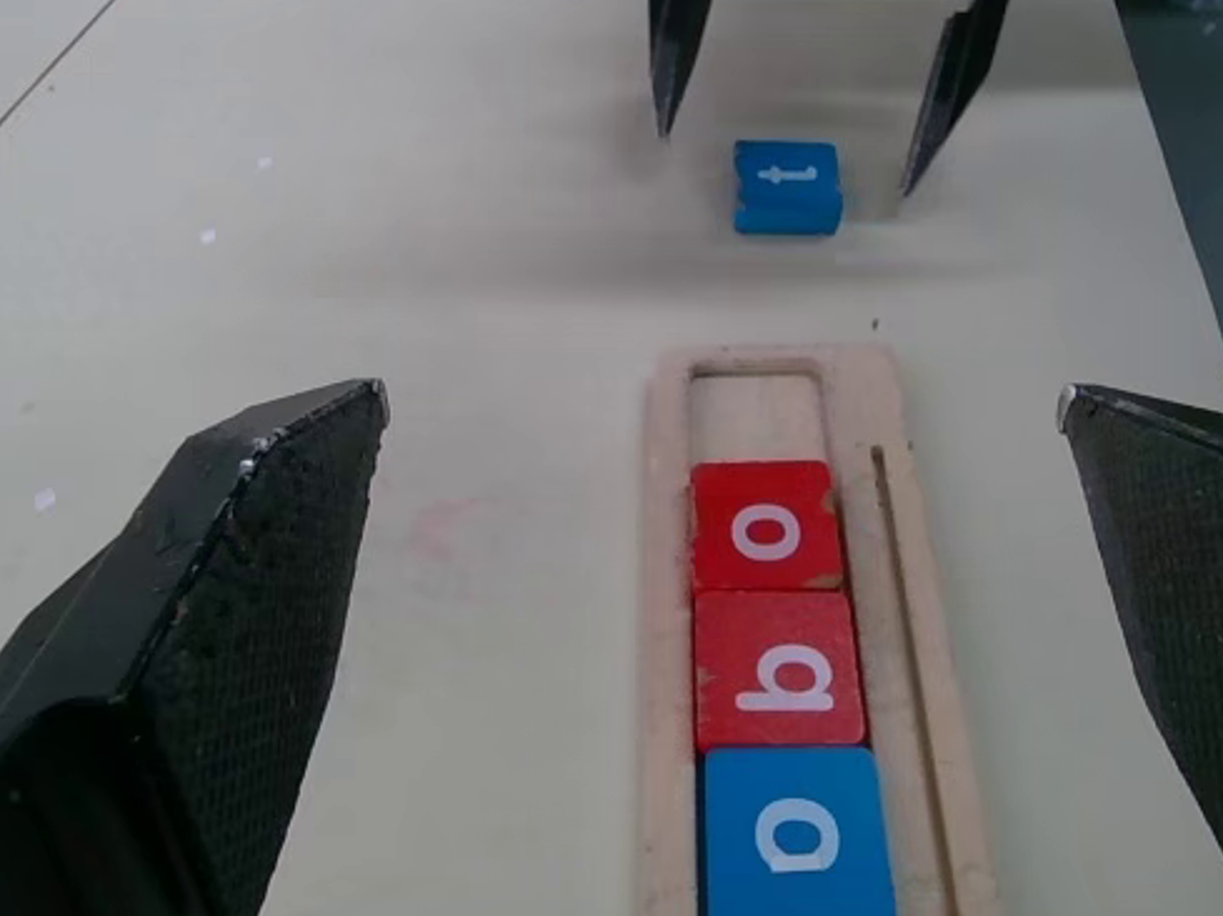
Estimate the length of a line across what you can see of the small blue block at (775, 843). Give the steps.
True span ≈ 3.1 cm
Edge pixels: (704, 843), (886, 843)
Span in the image = 886 - 704 = 182 px
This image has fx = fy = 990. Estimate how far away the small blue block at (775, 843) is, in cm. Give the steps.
Depth = focal length · true span / span in the image = 990 · 3.1 / 182 = 16.9 cm
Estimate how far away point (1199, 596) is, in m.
0.079
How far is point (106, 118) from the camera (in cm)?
32.0
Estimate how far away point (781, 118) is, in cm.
30.8
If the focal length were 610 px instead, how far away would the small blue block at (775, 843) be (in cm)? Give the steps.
Depth = focal length · true span / span in the image = 610 · 3.1 / 182 = 10.4 cm
